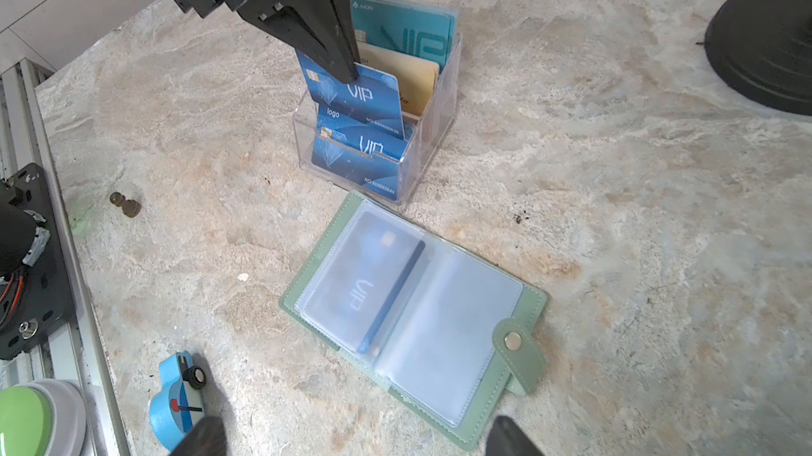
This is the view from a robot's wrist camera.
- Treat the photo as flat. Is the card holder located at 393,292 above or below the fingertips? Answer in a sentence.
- The card holder located at 393,292 appears above the fingertips in the photo.
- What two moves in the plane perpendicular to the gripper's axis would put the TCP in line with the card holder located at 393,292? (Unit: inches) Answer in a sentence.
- It's 1.4 inches to the right and 3.7 inches down in the gripper's frame.
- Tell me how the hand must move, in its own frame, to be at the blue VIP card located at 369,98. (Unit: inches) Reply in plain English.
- About 0.7 inches to the right, 0.8 inches up and 8.7 inches forward.
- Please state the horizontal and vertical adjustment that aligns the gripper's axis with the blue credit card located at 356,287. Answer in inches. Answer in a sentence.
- The gripper should go 0.4 inches to the right and 3.7 inches down.
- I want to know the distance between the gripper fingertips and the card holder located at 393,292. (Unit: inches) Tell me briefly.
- My estimate: 7.7 inches.
